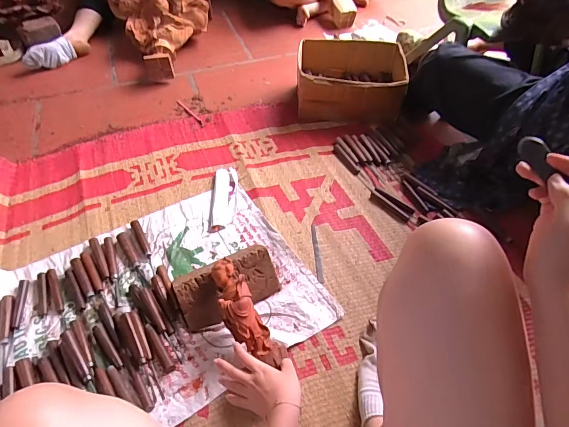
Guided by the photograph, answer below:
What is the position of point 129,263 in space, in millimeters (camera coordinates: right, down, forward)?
(-353, 114, 843)

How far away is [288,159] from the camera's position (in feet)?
3.548

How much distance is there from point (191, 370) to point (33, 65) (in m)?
1.261

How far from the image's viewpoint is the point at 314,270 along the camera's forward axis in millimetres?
849

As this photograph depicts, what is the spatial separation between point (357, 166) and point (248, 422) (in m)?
0.695

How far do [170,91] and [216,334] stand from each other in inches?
35.69

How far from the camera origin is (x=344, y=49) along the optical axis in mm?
1210

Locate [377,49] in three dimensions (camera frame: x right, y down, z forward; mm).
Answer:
(302, -531, 1205)

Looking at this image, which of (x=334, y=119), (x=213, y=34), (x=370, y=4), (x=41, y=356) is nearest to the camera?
(x=41, y=356)

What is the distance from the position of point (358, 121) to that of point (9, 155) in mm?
1042

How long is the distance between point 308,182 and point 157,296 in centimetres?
48.8

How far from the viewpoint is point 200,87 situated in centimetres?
130.8

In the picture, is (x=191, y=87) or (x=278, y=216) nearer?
(x=278, y=216)

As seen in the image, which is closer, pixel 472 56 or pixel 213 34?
pixel 472 56

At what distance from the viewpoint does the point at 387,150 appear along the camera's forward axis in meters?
1.080

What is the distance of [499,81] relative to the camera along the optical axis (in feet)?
2.909

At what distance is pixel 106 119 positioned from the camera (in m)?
1.194

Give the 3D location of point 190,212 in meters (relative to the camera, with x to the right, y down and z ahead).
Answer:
(-0.241, -0.002, 0.946)

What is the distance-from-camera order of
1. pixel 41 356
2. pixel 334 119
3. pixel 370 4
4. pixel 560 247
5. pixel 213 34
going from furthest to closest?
1. pixel 370 4
2. pixel 213 34
3. pixel 334 119
4. pixel 41 356
5. pixel 560 247

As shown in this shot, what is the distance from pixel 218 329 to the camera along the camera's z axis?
2.458ft

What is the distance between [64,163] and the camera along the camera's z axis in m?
1.052

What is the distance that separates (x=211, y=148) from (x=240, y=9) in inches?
37.67
